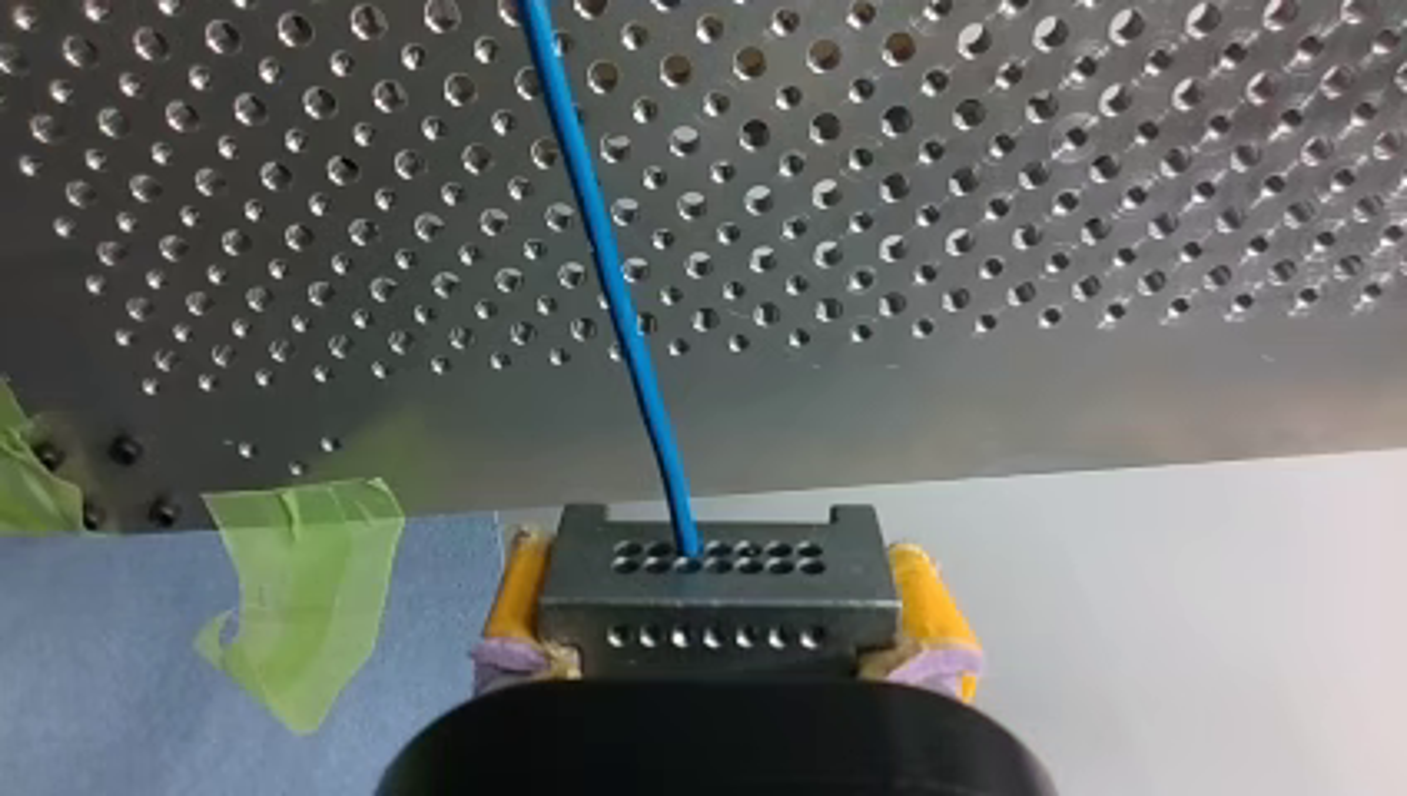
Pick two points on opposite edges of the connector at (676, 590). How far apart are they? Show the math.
Actual span ≈ 4.1 cm
Edges: (539, 590), (894, 590)
Apparent span = 894 − 539 = 355 px
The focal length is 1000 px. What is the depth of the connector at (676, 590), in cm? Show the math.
Distance = focal length × actual span ÷ apparent span = 1000 × 4.1 ÷ 355 = 11.5 cm
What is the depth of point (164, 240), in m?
0.307
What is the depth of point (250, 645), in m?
0.376
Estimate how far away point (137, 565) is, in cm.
50.5
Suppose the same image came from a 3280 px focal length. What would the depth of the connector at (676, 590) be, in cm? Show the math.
Distance = focal length × actual span ÷ apparent span = 3280 × 4.1 ÷ 355 = 37.9 cm
